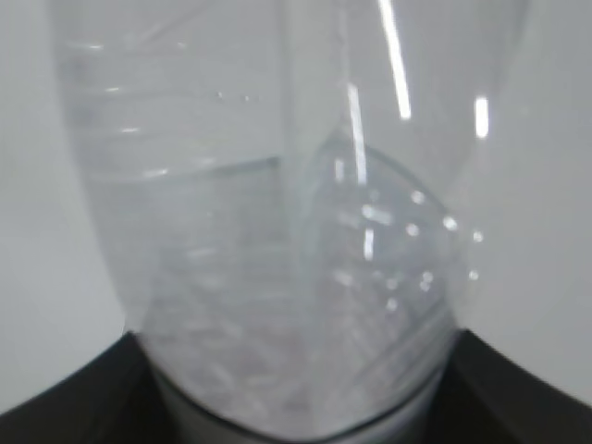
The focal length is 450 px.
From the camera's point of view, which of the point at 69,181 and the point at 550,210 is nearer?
the point at 550,210

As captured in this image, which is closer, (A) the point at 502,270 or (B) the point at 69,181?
(A) the point at 502,270

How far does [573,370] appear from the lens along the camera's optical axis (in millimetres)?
290

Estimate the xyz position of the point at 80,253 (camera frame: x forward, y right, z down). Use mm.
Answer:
(459, -219, 49)

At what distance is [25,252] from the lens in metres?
0.386

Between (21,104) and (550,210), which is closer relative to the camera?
(550,210)

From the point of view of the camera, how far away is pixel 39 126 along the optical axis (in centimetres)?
40.6

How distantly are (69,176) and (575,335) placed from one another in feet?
1.457

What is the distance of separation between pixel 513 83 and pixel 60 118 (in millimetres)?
394

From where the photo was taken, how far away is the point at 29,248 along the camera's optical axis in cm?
38.9

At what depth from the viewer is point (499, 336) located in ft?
0.977

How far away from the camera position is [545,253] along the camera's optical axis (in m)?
0.304

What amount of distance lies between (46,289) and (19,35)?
0.220 meters

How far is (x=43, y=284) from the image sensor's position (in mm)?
407

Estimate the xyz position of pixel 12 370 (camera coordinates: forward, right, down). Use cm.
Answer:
(36.7, -23.0, 13.3)

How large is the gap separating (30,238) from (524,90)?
0.408 meters

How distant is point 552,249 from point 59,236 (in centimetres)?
41.3

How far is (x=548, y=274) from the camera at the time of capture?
0.302 m

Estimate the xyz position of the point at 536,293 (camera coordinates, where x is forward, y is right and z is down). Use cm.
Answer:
(30.2, 15.7, 5.8)

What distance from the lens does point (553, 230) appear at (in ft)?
0.998

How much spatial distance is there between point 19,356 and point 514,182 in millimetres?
408
